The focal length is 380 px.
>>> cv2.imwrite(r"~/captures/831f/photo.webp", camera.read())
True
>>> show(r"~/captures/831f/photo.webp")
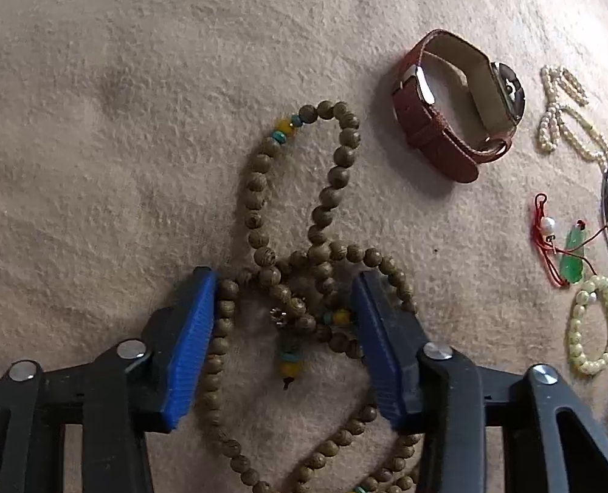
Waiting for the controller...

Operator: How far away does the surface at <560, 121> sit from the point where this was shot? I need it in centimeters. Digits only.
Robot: 16.7
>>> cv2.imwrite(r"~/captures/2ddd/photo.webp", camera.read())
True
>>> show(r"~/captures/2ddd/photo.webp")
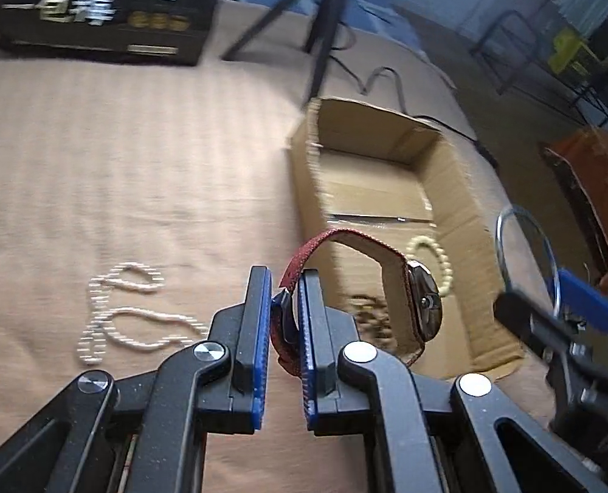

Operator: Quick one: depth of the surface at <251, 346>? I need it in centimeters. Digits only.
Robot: 8.6
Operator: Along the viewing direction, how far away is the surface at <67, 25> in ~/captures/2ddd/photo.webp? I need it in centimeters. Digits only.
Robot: 25.1
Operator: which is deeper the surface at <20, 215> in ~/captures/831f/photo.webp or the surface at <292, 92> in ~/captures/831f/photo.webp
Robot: surface at <292, 92> in ~/captures/831f/photo.webp
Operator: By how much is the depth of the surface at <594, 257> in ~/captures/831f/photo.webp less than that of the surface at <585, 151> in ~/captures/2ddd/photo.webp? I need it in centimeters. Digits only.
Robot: 110.9
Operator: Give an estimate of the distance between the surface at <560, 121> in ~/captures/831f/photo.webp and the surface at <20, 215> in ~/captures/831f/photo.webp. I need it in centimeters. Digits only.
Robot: 25.8
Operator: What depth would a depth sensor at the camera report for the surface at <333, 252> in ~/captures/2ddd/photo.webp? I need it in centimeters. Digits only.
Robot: 24.0
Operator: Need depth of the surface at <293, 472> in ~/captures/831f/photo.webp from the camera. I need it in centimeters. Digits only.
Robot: 12.2
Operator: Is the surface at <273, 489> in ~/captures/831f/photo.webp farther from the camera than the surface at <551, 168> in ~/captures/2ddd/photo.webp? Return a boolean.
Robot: false
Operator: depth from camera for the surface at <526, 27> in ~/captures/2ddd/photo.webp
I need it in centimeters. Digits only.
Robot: 161.9
